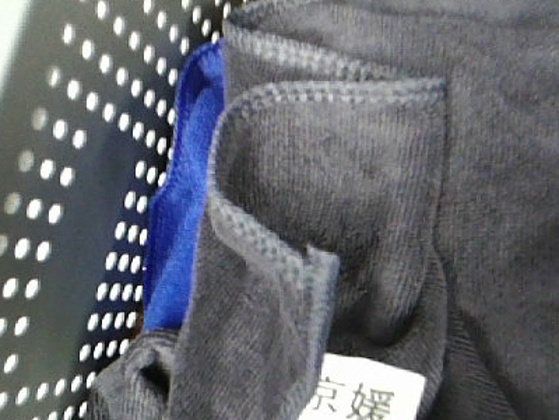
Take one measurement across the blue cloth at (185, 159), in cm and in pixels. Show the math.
Physical size ≈ 9.2 cm
Opposite edges: (155, 330), (206, 42)
Size in pixels = √((206 - 155)² + (330 - 42)²) = 292 px
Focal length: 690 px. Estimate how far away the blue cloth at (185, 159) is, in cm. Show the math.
Depth = focal length × physical size / size in pixels = 690 × 9.2 / 292 = 21.7 cm
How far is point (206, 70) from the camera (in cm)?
22.3
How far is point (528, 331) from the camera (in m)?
0.194
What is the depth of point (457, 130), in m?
0.186
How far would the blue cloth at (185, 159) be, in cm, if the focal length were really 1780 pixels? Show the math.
Depth = focal length × physical size / size in pixels = 1780 × 9.2 / 292 = 56.1 cm
